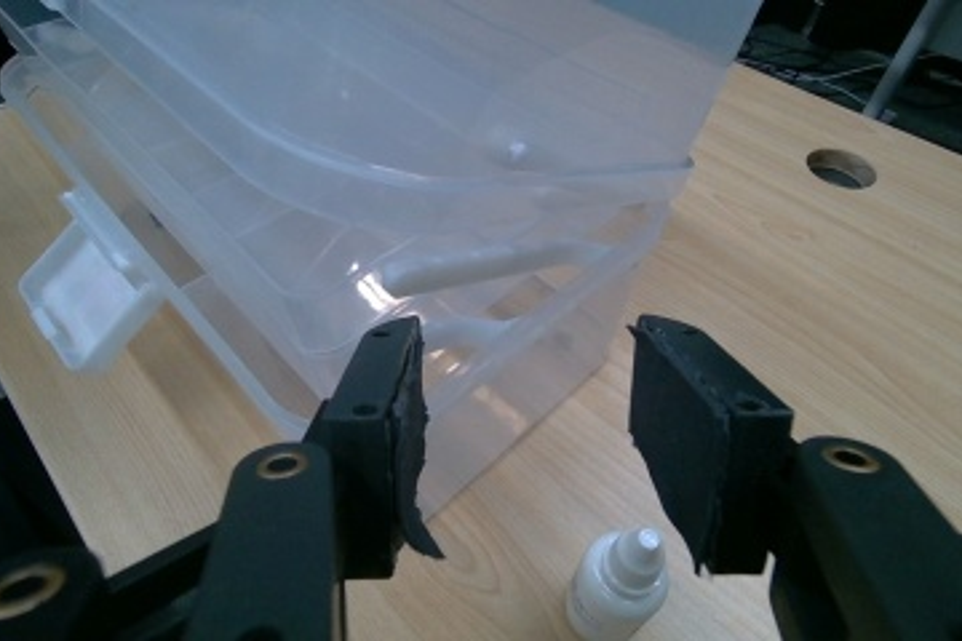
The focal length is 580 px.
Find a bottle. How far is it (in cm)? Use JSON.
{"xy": [615, 586], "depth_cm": 19.0}
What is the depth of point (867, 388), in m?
0.309
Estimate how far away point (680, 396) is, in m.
0.084
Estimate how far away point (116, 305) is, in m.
0.239
